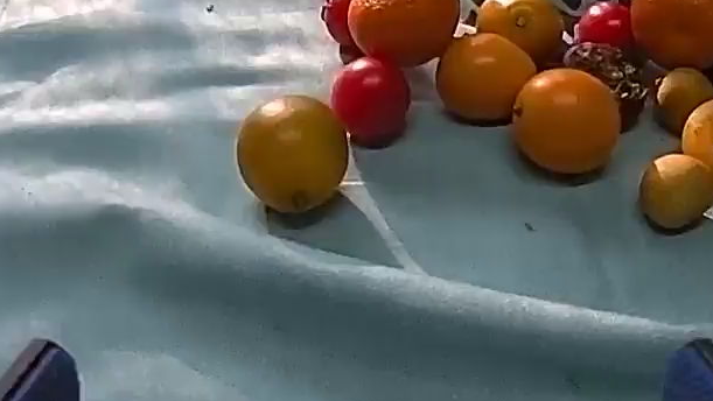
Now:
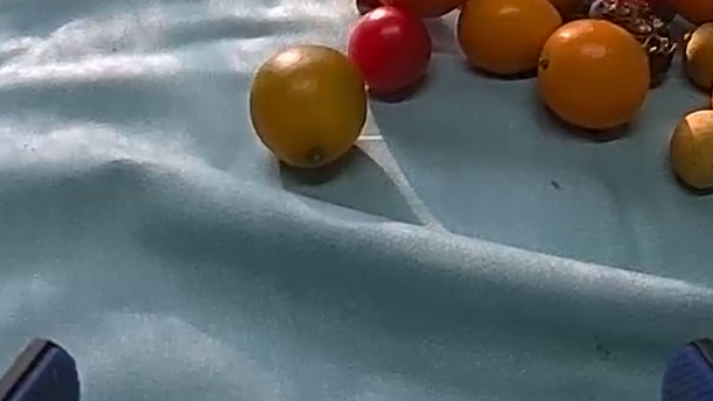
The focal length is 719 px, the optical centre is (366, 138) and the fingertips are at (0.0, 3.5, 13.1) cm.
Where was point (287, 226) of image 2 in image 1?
[273, 269]
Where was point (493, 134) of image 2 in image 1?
[469, 179]
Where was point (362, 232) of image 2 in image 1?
[344, 274]
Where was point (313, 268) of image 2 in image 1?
[299, 309]
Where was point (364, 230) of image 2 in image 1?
[346, 272]
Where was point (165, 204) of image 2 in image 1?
[156, 247]
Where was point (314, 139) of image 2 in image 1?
[298, 184]
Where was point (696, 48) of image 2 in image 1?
[666, 92]
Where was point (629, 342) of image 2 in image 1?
[599, 375]
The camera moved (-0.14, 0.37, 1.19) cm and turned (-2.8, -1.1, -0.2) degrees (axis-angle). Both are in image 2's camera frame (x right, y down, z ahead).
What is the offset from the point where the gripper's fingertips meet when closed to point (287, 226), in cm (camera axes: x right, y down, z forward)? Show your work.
In image 1: (273, 269)
Lens distortion: small
Without the rotation = (273, 269) rotated by (2.8, 1.1, 0.2) degrees = (287, 232)
Disparity in y = 232 − 226 = 6 px, too small to triangulate
Depth ≈ 20.3 cm
Right of the camera = (x − centre x) × depth ÷ focal length = (287 − 366) × 20.3 ÷ 719 = -2.2 cm
Down from the camera = (y − centre y) × depth ÷ focal length = (226 − 138) × 20.3 ÷ 719 = 2.5 cm
From the fingertips = (right, down, depth) − fingertips = (-2.2, 2.5, 20.3) − (0.0, 3.5, 13.1) = (-2.2, -1.0, 7.2) cm
Between the fingers? no
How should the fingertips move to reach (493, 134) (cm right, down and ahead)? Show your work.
In image 1: (469, 179)
Lens distortion: small
Without the rotation = (469, 179) rotated by (2.8, 1.1, 0.2) degrees = (483, 144)
Disparity in x = 483 − 493 = -10 px
Pixels from centre = 483 − 366 = 117 px
Depth = (focal length × move right − pixels from centre × move ahead) ÷ disparity = (719 × (-0.14) − 117 × 1.19) ÷ (-10) = (-100.66 − 139.23) ÷ (-10) = -239.89 ÷ (-10) = 24.0 cm
Right of the camera = (x − centre x) × depth ÷ focal length = (493 − 366) × 24.0 ÷ 719 = 4.2 cm
Down from the camera = (y − centre y) × depth ÷ focal length = (134 − 138) × 24.0 ÷ 719 = -0.1 cm
From the fingertips = (right, down, depth) − fingertips = (4.2, -0.1, 24.0) − (0.0, 3.5, 13.1) = (4.2, -3.6, 10.9) cm
Between the fingers? no
